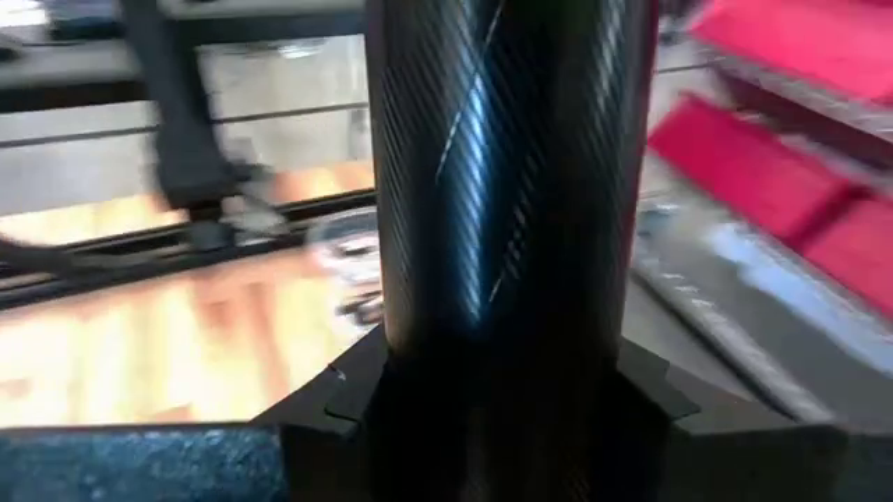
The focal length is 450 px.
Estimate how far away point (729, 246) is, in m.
1.816
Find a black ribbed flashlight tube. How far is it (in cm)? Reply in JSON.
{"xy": [509, 78], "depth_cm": 5.4}
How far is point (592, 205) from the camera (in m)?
0.060
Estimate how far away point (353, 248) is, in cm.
58.2
